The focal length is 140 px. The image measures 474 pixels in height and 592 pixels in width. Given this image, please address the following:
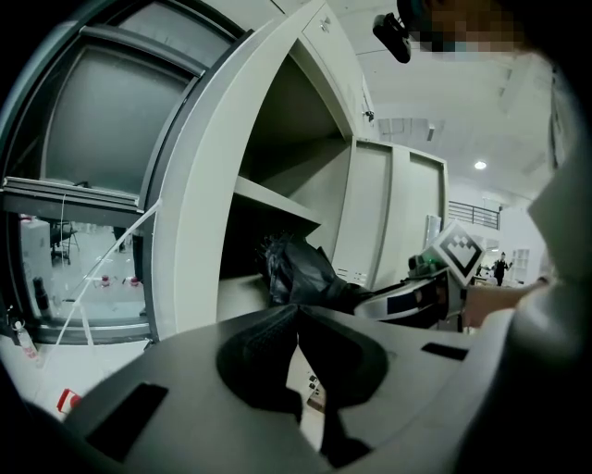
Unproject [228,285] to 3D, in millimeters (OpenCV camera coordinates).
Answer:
(-168, 122, 316)

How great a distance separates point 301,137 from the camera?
1.167 feet

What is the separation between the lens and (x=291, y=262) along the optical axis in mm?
179

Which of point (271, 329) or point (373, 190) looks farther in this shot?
point (373, 190)

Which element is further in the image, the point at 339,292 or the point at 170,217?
the point at 339,292

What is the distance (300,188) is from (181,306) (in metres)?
0.371

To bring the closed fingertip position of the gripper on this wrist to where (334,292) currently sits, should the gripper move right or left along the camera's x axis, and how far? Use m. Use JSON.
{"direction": "right", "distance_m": 0.042}

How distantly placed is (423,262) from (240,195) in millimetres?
265

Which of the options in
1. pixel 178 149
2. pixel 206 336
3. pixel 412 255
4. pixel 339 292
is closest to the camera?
pixel 206 336

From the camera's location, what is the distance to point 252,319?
77mm

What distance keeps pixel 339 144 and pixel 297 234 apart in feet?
0.865

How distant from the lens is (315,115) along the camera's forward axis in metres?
0.245

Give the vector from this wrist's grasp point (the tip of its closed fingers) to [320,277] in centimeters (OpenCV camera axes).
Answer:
(2.4, 0.0, 6.7)

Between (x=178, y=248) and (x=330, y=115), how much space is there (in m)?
0.341

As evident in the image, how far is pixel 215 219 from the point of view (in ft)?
0.268

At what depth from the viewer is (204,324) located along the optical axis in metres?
0.082

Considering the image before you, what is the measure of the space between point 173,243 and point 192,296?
1.44 inches

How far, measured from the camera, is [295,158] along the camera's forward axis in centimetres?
39.9

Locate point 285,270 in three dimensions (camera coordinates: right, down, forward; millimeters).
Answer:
(-14, 44, 175)

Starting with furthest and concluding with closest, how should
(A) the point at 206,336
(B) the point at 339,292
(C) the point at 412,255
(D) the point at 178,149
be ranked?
(C) the point at 412,255
(B) the point at 339,292
(D) the point at 178,149
(A) the point at 206,336

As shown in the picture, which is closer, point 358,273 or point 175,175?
point 175,175

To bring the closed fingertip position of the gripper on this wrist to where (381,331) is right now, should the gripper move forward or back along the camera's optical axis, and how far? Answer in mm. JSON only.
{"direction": "back", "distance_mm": 54}

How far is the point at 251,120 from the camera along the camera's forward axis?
84mm

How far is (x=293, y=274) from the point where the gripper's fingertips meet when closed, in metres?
0.057

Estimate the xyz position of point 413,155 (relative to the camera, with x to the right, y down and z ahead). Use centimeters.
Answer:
(28.3, -19.5, 25.1)

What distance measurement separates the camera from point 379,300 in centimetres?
13.9

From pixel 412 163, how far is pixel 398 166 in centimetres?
4.9
